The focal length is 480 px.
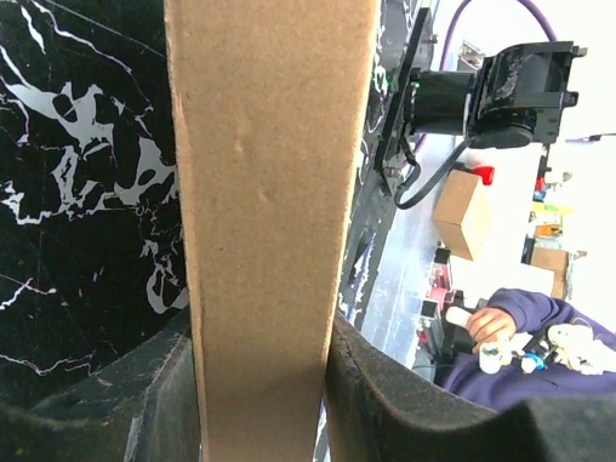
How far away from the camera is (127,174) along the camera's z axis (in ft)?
0.562

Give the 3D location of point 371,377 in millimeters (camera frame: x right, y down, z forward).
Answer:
(12, 27, 88)

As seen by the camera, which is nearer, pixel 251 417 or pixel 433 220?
pixel 251 417

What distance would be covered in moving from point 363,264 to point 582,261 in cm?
248.0

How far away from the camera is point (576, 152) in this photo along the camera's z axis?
2.800 metres

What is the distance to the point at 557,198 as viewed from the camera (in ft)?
9.058

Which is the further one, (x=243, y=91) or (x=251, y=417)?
(x=251, y=417)

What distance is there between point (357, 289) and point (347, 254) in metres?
0.054

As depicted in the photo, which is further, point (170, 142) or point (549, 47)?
point (549, 47)

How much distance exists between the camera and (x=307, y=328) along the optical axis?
10.4 centimetres

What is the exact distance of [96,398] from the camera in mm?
73

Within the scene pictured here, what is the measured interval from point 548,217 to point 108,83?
2916 mm

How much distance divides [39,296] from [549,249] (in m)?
2.735

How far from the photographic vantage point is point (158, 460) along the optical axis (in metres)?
0.075

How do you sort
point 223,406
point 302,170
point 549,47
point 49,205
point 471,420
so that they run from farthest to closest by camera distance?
point 549,47 → point 49,205 → point 223,406 → point 302,170 → point 471,420

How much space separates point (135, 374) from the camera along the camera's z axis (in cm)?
8.6

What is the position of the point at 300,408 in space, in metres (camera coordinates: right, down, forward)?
(-0.002, 0.044, 0.117)

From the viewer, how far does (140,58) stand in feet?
0.555

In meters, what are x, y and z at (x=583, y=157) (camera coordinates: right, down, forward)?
(1.532, -0.408, 2.777)

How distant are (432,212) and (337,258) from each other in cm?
75.0

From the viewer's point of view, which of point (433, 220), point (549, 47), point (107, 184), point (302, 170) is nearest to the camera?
point (302, 170)

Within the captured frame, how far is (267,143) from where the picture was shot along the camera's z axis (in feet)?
0.270

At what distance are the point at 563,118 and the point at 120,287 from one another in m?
0.416
